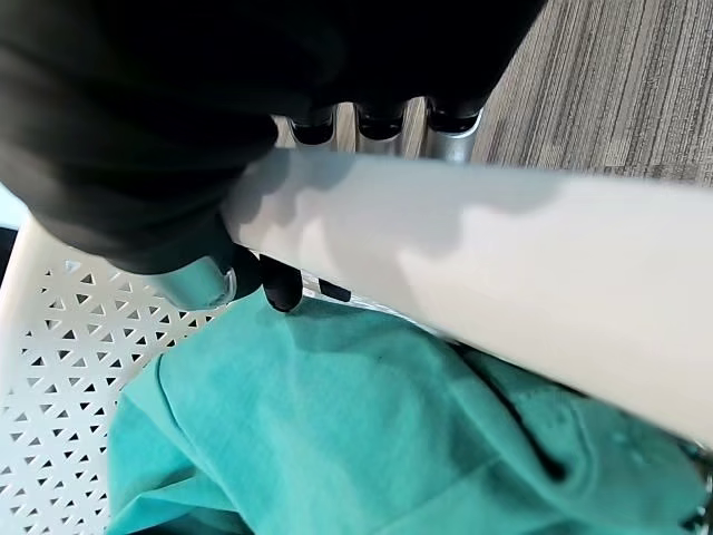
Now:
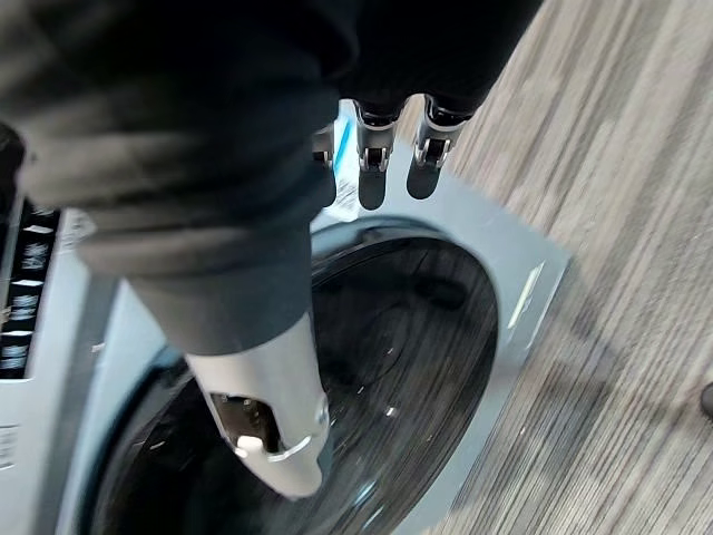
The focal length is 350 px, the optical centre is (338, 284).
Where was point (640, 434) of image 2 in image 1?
hidden
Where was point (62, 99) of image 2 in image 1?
on the gripper
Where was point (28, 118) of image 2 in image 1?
on the gripper
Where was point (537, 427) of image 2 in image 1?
hidden
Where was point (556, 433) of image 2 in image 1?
hidden
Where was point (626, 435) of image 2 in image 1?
hidden
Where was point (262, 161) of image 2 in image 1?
on the gripper
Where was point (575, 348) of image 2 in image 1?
hidden
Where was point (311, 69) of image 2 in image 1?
on the gripper
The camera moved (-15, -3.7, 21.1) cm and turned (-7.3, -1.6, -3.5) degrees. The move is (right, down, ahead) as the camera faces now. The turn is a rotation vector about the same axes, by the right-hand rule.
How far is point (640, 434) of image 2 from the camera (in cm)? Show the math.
Match in image 1: hidden, so can't triangulate
Depth ≈ 53.1 cm
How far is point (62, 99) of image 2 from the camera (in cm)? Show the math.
Match in image 1: it moves with the camera, so can't triangulate
Depth ≈ 4.2 cm
